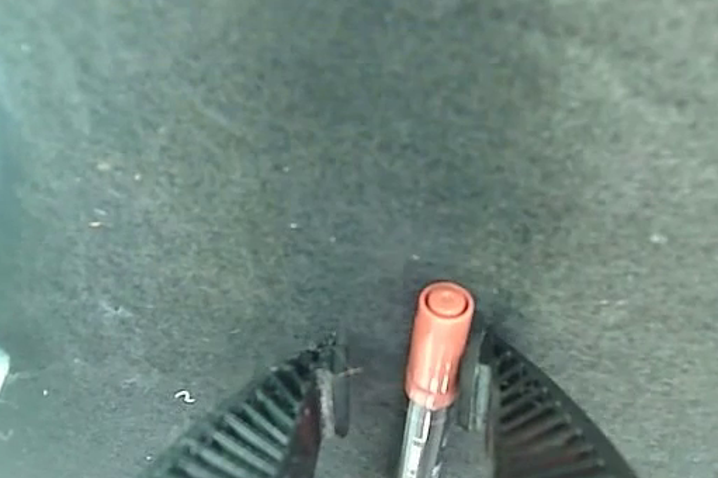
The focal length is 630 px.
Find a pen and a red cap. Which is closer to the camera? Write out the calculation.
Pen: at (416, 456), depth ≈ 14.3 cm
Red cap: at (437, 336), depth ≈ 11.9 cm
Compare the depths: 11.9 < 14.3
Closer to the camera: red cap
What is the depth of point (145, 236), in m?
0.123
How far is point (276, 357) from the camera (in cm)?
14.1
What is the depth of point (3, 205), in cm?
12.3
